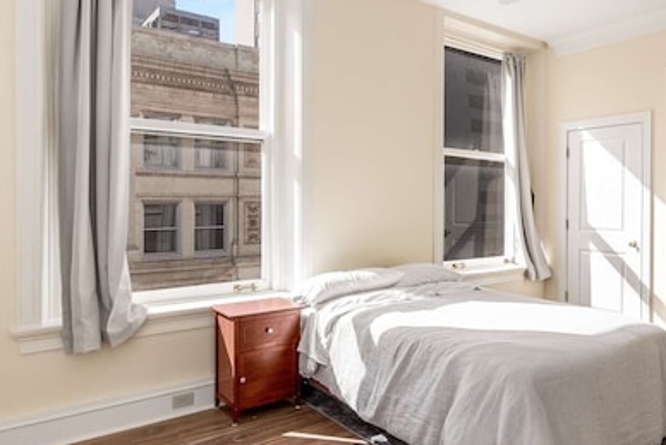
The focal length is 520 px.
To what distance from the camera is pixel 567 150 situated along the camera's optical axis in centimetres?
485

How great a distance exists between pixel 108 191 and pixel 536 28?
385 centimetres

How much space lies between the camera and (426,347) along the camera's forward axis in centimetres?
241

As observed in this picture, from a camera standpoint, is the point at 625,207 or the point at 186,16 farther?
the point at 625,207

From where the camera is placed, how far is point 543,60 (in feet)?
16.4

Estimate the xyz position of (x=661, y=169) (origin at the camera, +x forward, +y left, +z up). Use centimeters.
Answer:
(407, -281, 45)

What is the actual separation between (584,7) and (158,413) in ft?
14.1

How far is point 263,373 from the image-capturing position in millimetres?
3125

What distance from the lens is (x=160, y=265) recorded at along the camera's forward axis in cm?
338

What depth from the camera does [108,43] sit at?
9.49ft

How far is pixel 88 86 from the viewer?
2847mm

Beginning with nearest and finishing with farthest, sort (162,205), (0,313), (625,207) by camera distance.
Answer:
1. (0,313)
2. (162,205)
3. (625,207)

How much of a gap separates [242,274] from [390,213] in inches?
47.1

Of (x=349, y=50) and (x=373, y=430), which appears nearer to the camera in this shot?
(x=373, y=430)

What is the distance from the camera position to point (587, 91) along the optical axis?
4.64m

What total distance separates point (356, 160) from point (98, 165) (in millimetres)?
1685

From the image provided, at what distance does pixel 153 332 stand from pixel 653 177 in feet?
13.2

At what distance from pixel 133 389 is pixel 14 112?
1588 mm

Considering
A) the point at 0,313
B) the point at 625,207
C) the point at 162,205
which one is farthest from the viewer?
the point at 625,207

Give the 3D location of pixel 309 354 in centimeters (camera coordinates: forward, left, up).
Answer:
(311, 12, -77)

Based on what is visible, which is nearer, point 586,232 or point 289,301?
point 289,301

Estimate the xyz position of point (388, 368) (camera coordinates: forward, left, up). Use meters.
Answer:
(2.57, -0.29, -0.72)

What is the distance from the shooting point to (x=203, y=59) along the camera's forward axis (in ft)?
11.4
